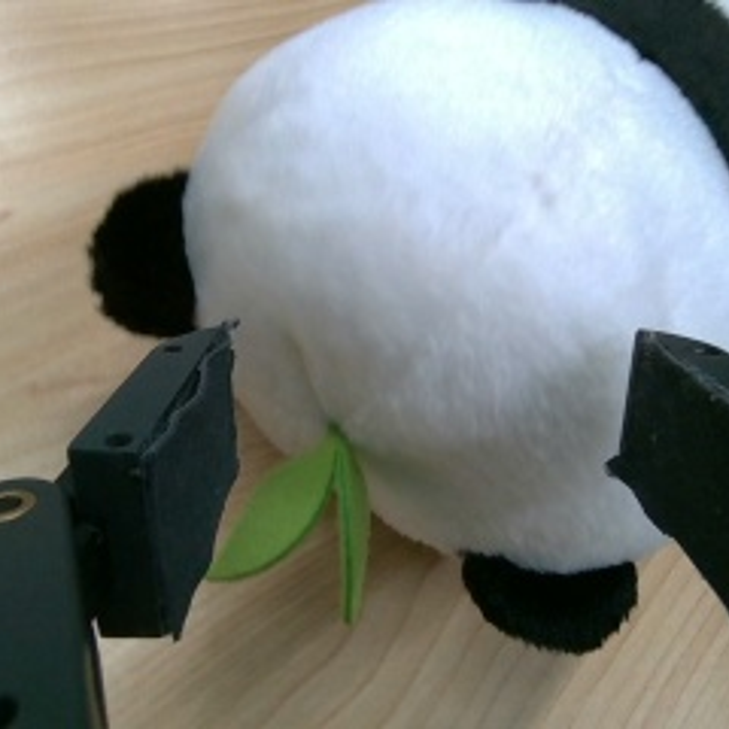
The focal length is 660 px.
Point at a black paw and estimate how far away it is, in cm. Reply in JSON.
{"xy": [560, 612], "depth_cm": 13.3}
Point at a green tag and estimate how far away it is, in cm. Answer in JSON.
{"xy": [290, 496], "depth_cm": 12.6}
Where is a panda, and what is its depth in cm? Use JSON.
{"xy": [505, 180], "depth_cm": 11.4}
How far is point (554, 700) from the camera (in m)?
0.17
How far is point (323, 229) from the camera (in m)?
0.12
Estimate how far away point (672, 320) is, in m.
0.12
